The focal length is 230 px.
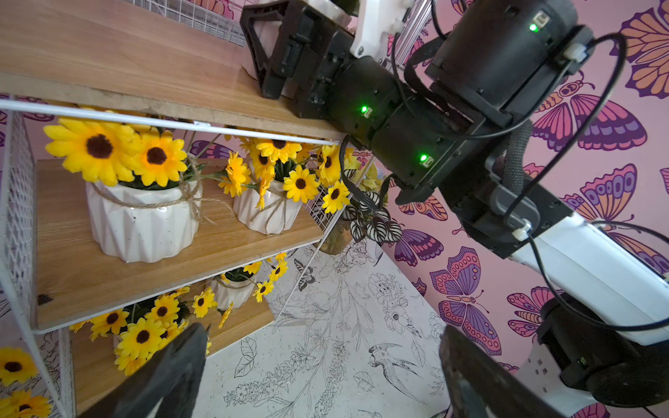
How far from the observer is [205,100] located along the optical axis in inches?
5.58

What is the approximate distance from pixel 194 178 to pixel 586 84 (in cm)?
74.9

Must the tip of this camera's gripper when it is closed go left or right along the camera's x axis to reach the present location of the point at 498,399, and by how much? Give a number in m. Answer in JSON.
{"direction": "right", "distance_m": 0.050}

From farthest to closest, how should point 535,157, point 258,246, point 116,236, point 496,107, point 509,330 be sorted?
point 509,330, point 535,157, point 258,246, point 116,236, point 496,107

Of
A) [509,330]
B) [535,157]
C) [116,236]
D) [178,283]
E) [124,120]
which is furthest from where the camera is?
[509,330]

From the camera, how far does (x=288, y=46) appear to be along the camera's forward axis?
0.547ft

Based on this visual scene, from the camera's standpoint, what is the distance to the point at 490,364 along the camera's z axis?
73mm

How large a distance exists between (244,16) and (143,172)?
0.15 m

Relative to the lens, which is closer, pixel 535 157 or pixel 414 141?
pixel 414 141

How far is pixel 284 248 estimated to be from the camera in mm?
309

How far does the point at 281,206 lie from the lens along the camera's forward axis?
0.28m

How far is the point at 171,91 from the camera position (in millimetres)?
132

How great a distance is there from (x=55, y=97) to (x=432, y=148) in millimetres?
197

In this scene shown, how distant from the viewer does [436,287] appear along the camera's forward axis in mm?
763

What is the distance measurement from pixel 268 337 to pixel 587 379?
45.5 cm

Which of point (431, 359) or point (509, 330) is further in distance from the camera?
point (509, 330)

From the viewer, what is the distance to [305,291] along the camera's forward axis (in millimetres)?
577

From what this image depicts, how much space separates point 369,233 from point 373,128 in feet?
1.32

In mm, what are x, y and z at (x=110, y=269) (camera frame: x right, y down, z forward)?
(-188, 53, 207)

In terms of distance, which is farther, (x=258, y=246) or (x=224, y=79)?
(x=258, y=246)

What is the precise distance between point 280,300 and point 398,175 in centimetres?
44.5

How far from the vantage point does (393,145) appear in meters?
0.17

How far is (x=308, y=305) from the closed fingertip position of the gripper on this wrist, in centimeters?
49.1

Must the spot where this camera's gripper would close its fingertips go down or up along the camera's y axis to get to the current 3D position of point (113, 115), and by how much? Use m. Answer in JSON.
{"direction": "up", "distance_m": 0.091}

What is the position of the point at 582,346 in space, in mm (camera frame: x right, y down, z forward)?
(289, 148, 262)

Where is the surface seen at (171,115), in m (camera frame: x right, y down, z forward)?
(-0.083, -0.046, 0.127)

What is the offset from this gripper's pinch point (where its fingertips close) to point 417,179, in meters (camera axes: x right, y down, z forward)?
(0.067, -0.067, 0.073)
